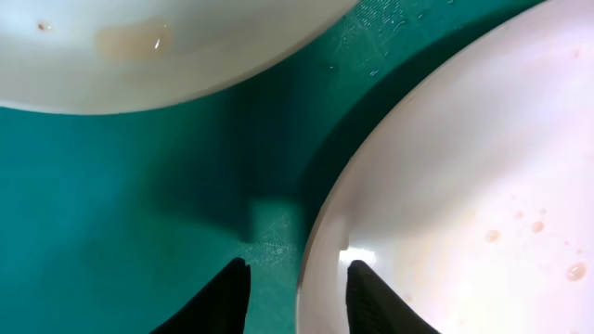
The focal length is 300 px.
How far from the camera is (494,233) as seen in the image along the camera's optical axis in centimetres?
10.5

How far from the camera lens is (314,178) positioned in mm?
100

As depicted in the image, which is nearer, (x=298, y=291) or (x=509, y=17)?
(x=509, y=17)

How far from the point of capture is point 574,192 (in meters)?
0.102

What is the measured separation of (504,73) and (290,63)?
0.062 meters

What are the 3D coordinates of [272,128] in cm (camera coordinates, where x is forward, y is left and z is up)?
(9.5, 0.8, 1.2)

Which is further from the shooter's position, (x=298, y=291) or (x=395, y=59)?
(x=298, y=291)

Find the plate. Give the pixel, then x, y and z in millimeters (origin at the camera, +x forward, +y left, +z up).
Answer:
[465, 167], at (97, -54, 0)

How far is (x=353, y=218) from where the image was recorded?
0.326 ft

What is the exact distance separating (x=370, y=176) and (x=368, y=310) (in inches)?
1.58

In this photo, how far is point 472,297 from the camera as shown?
0.113 meters

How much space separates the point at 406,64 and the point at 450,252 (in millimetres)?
67

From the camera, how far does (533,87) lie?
0.089 m

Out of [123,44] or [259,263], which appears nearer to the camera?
[123,44]

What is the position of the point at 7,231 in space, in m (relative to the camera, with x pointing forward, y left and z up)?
(0.104, 0.101, -0.022)

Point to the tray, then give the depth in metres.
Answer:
[139, 186], 0.100 metres

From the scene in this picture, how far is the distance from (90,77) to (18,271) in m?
0.083

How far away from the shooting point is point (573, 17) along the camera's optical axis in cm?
8.3

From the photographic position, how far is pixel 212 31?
8.0 centimetres
